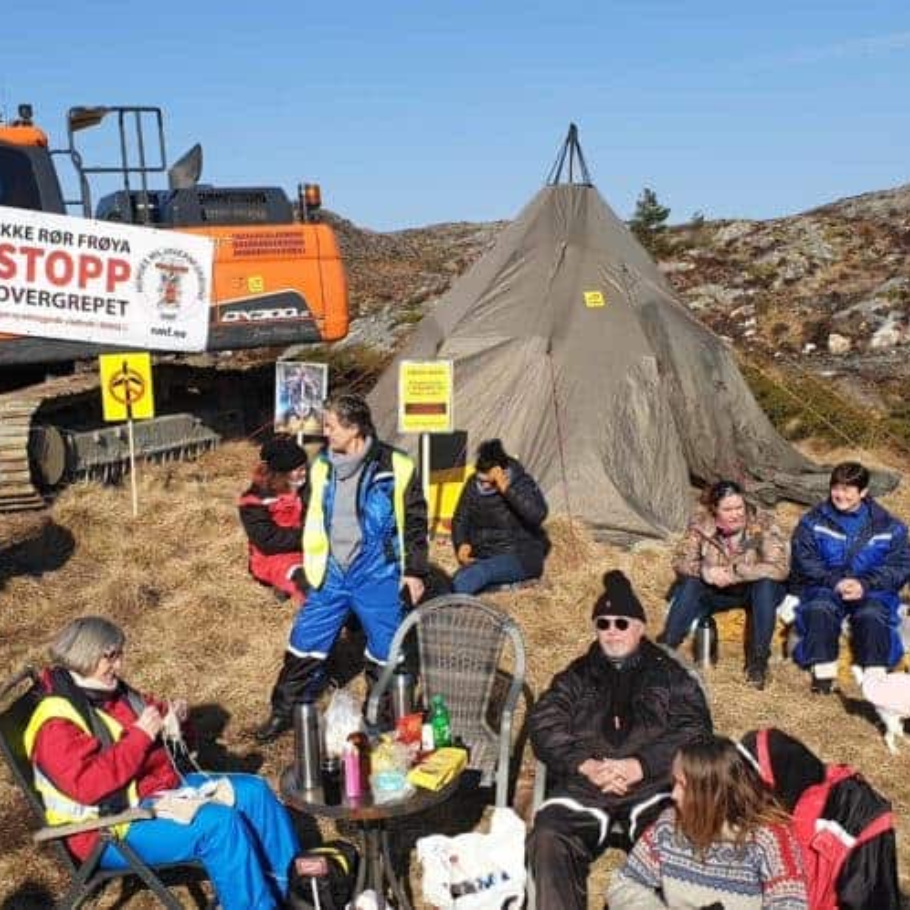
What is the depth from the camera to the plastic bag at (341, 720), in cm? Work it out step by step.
Opposite edges: (334, 690), (341, 755)
Physical size parallel to the image plane ≈ 23.9 cm
Size in pixels = √((341 − 334)² + (755 − 690)²) = 65 px
Focal length ≈ 1080 px
Distance from the camera = focal length × physical size / size in pixels = 1080 × 23.9 / 65 = 397.1 cm
